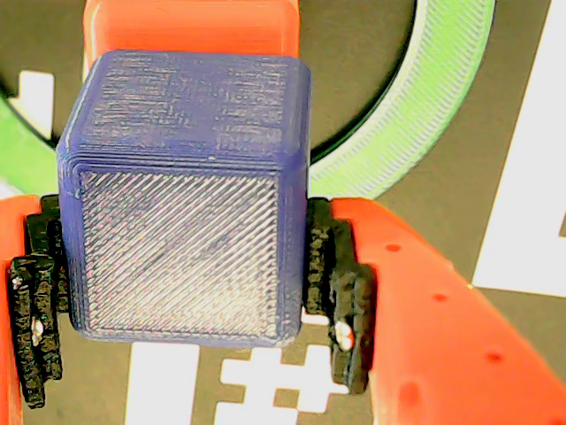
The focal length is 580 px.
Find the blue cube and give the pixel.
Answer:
(190,221)

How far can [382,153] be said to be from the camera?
8.5cm

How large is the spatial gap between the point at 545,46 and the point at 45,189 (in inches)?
3.05

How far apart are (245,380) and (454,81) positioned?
0.064 m

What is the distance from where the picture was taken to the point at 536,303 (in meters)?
0.100

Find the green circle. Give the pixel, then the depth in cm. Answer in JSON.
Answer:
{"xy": [398, 133], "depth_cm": 8.3}

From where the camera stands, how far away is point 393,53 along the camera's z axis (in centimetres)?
8.0

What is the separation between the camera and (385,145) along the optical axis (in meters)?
0.084

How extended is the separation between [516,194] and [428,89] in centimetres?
2.4

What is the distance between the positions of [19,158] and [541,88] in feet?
0.259

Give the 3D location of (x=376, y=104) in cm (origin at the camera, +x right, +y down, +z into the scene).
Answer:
(1.0, -1.5, 8.2)

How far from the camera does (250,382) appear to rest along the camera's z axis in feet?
0.349

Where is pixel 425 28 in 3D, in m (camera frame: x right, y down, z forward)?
(0.017, -0.025, 0.078)

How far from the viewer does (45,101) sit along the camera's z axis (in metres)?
0.082

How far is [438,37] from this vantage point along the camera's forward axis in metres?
0.078

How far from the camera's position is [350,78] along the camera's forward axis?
0.081 m
